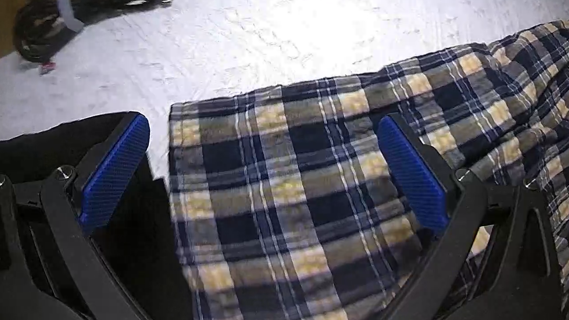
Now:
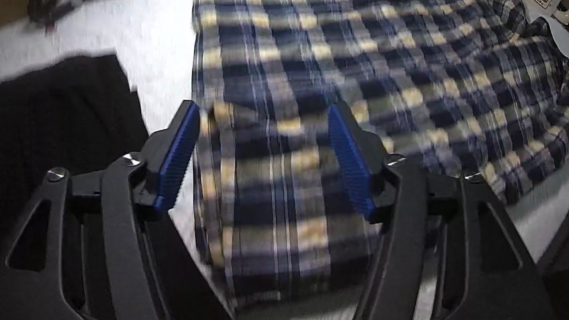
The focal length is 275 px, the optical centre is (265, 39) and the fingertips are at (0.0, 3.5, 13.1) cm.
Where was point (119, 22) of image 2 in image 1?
[130, 54]
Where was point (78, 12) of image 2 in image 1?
[79, 40]
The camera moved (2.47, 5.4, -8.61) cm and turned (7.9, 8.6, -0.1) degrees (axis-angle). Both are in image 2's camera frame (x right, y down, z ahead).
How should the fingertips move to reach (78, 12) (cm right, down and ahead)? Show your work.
Match in image 1: (79, 40)
Lens distortion: too large to triangulate
Depth by eye ≈ 25.2 cm
Right of the camera ≈ -20.8 cm
Down from the camera ≈ -3.1 cm
Offset = (right, down, depth) - fingertips = (-20.8, -3.1, 25.2) - (0.0, 3.5, 13.1) = (-20.8, -6.6, 12.1) cm
Between the fingers? no
